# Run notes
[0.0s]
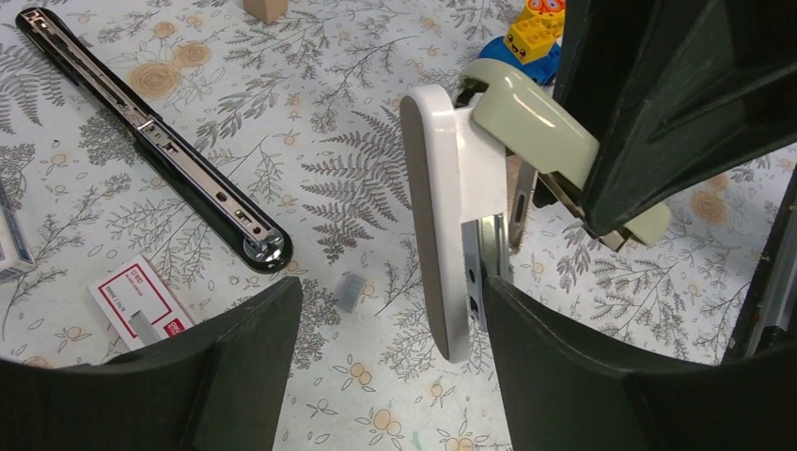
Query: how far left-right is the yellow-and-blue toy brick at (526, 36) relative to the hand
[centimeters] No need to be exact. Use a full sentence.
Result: The arm's lateral step to align the jaws with the yellow-and-blue toy brick at (526, 36) is 12 centimetres to the right.
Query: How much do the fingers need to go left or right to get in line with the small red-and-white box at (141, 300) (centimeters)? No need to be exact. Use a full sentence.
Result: The arm's lateral step to align the jaws with the small red-and-white box at (141, 300) is 17 centimetres to the left.
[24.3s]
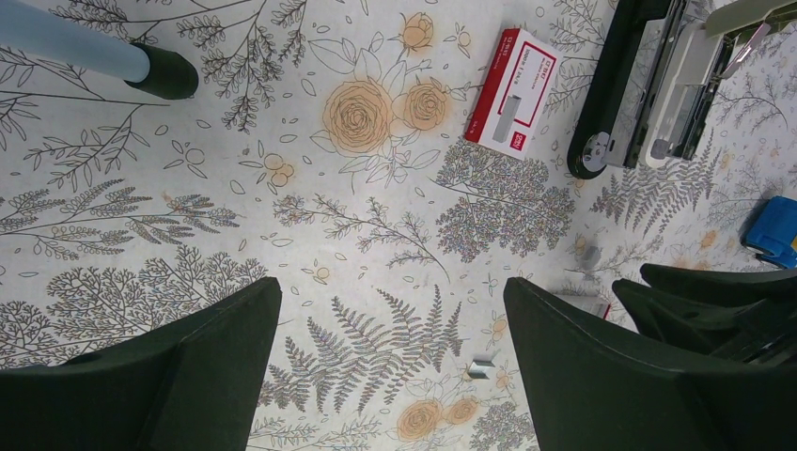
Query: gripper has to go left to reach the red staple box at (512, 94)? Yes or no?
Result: No
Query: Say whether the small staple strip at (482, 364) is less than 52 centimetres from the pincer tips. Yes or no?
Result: Yes
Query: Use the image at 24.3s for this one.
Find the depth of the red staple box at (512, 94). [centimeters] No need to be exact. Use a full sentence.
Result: The z-distance from the camera to the red staple box at (512, 94) is 24 centimetres.
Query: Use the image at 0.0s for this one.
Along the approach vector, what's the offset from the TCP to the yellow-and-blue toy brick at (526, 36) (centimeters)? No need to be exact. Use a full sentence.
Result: Measured along the approach axis, the fingertips are short of the yellow-and-blue toy brick at (526, 36) by 28 centimetres.
